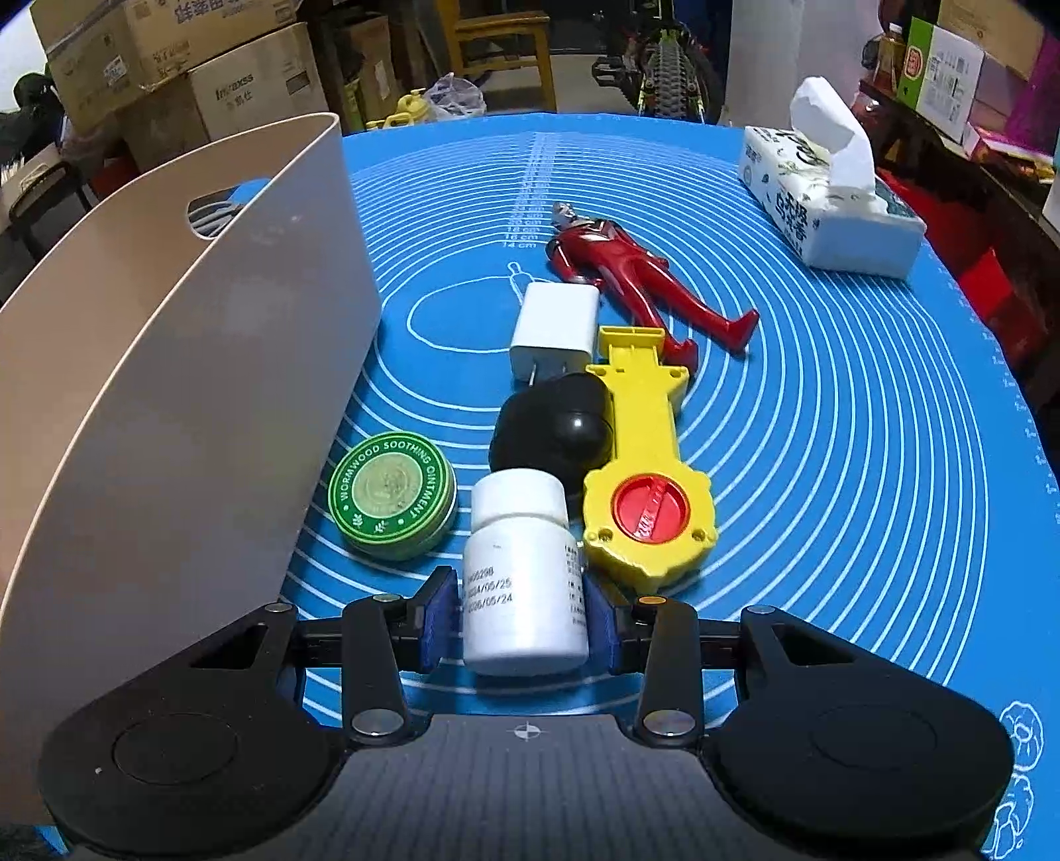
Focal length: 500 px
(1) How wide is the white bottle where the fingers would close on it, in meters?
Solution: 0.032 m.
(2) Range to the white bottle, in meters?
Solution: 0.120 m.
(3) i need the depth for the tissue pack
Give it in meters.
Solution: 0.236 m.
